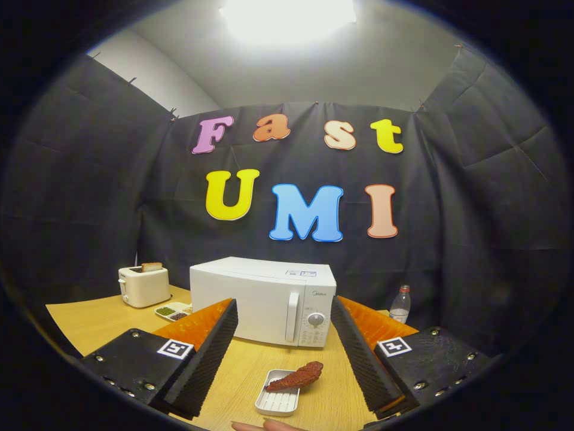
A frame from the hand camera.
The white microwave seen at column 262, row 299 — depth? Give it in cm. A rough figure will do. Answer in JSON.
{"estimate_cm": 42}
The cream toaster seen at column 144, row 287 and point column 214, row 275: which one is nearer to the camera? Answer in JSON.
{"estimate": "point column 214, row 275"}
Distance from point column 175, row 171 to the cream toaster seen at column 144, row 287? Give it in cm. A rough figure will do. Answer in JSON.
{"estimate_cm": 81}
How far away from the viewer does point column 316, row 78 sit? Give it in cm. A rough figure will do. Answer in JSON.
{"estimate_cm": 179}
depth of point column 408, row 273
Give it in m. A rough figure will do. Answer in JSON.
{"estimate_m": 0.76}
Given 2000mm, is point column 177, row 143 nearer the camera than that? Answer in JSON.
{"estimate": true}
